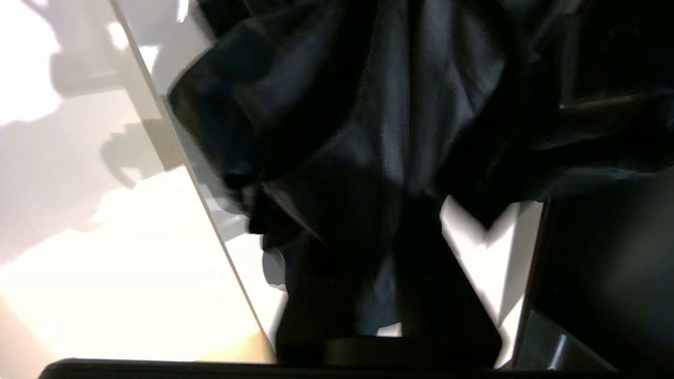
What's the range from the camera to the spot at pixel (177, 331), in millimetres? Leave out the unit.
353
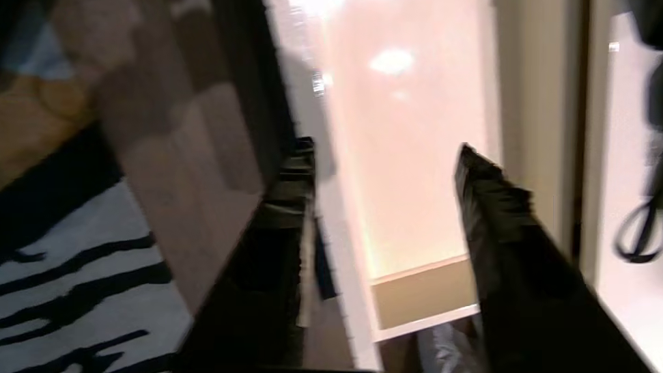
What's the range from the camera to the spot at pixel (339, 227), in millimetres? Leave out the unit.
290
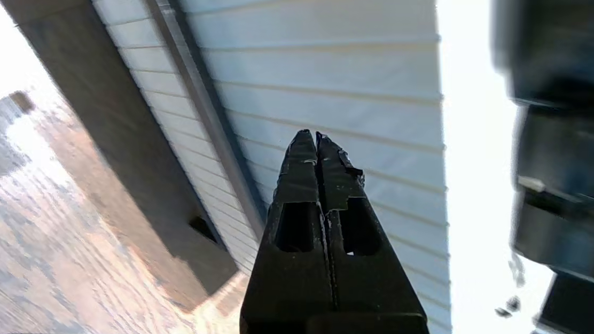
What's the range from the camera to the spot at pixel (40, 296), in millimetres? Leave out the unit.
410
